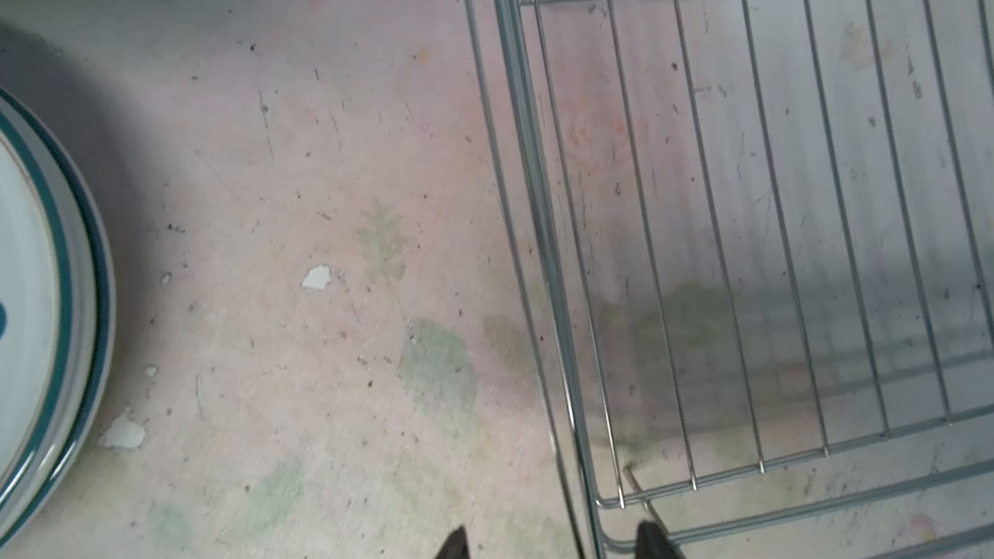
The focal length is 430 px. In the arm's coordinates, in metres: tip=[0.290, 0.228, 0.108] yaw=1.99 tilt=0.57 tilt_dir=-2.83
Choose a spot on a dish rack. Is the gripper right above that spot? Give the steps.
Dish rack: at (827, 240)
Spot straight below the gripper: (526, 446)
Gap right in the picture ≈ 0.149 m
Gap up in the picture ≈ 0.089 m
Picture right, in the arm's axes = (cos(yaw), sin(yaw)) = (cos(1.99), sin(1.99)) = (-0.407, 0.913)
Picture up, in the arm's axes = (-sin(yaw), cos(yaw)) = (-0.913, -0.407)
Move = gap right · picture right + gap up · picture up = 0.149 · (-0.407, 0.913) + 0.089 · (-0.913, -0.407) = (-0.142, 0.100) m
New position = tip + move = (0.290, 0.228) + (-0.142, 0.100) = (0.148, 0.328) m
Length of the move = √((-0.142)² + 0.100²) = 0.174 m
Lined up (within 0.02 m)? 0.174 ≥ 0.02, so no
